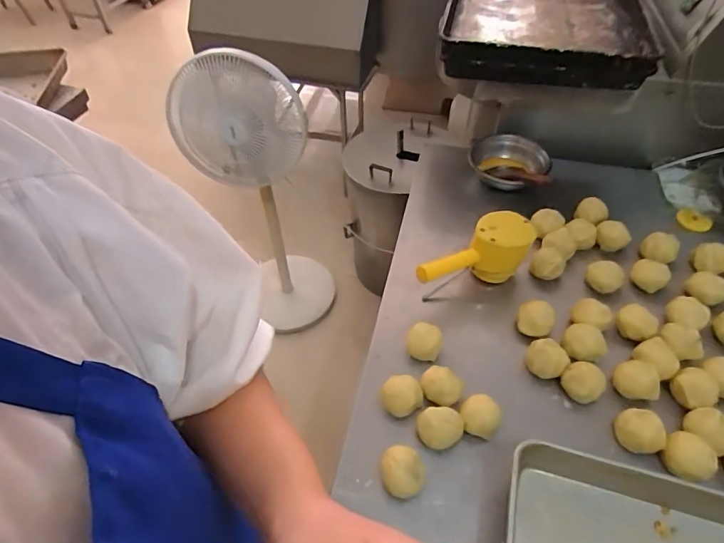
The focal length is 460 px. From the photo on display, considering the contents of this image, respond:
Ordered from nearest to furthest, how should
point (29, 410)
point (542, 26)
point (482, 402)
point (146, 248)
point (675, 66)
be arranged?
point (29, 410) → point (146, 248) → point (482, 402) → point (675, 66) → point (542, 26)

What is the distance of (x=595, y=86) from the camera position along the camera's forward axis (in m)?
0.904

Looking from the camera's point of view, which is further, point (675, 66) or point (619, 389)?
point (675, 66)

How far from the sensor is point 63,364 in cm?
20.2

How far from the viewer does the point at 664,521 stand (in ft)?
1.741

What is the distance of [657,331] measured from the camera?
27.02 inches

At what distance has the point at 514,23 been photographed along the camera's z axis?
1.056m

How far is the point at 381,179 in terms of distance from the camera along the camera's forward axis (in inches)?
54.62

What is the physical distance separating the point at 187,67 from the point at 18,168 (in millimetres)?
1041

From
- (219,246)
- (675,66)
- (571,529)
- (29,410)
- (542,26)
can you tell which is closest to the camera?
(29,410)

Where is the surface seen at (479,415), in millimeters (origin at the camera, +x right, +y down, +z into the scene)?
(152, 187, 601)

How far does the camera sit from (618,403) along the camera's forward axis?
0.661m

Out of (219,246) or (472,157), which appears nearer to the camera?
(219,246)

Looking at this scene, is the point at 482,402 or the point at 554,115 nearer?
the point at 482,402

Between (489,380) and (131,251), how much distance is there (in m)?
0.587

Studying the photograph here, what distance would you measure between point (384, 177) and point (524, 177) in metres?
0.555

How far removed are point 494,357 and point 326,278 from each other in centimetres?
116.5

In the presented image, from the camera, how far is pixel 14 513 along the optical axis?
165 mm

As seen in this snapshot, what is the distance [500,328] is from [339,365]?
1238 millimetres

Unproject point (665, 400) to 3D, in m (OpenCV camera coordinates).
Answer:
(0.438, 0.186, 0.667)

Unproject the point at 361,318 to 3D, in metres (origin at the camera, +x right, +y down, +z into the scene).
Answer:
(-0.001, 0.191, 1.872)

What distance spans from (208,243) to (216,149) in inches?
37.95

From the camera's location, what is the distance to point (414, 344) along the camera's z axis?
2.241 ft
